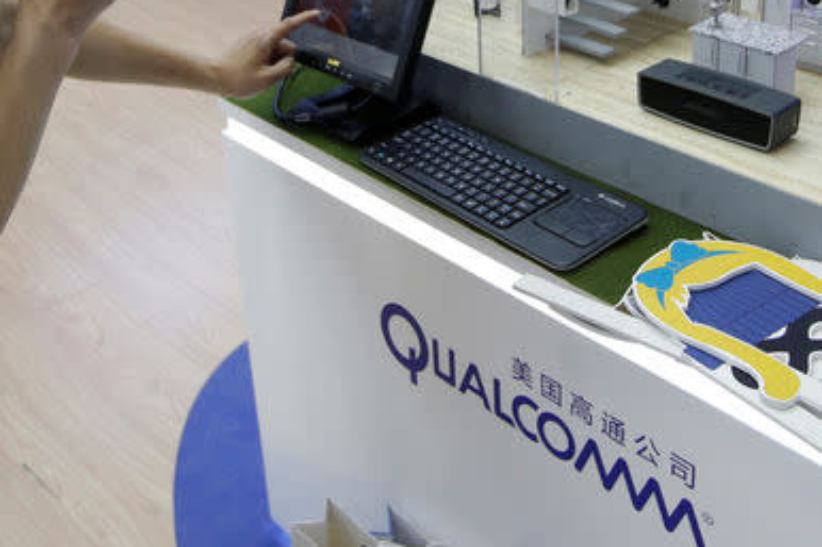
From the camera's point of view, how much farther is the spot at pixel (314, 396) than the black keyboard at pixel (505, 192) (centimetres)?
43cm

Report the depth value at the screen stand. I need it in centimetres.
240cm

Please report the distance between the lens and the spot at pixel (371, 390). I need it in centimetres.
247cm

